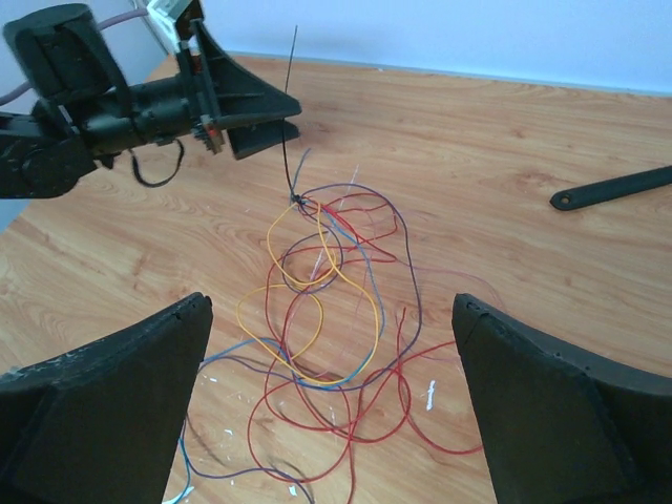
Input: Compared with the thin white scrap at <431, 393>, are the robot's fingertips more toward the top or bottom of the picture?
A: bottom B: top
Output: B
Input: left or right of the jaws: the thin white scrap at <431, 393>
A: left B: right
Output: B
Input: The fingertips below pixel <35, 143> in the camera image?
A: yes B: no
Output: A
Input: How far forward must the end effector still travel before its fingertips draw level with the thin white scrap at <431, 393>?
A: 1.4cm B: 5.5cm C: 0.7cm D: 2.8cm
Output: B
